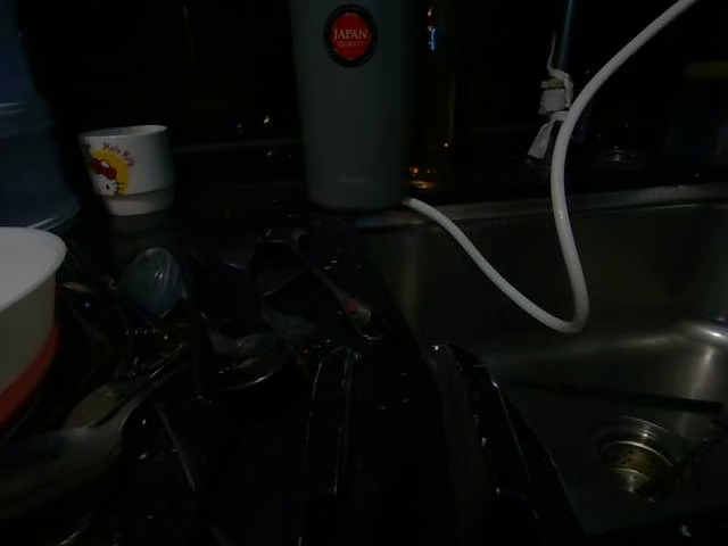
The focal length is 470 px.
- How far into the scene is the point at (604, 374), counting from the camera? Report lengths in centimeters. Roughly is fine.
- 57 cm
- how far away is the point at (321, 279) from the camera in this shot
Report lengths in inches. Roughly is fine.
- 12 in
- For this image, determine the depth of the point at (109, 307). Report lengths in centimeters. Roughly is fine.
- 26 cm
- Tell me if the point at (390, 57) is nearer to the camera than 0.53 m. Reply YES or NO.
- YES
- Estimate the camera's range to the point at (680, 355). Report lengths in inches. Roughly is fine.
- 23 in
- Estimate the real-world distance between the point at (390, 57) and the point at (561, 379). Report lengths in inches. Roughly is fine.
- 17 in
